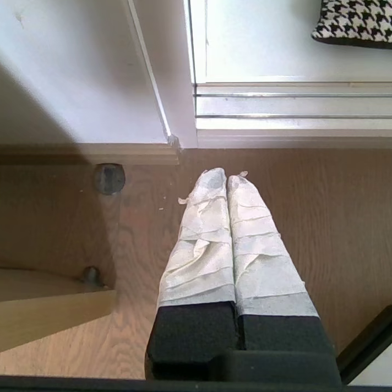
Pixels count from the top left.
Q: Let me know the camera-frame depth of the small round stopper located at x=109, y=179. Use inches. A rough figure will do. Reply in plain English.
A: It's about 27 in away.
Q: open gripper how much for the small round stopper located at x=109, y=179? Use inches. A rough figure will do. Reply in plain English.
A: Probably around 2 in.
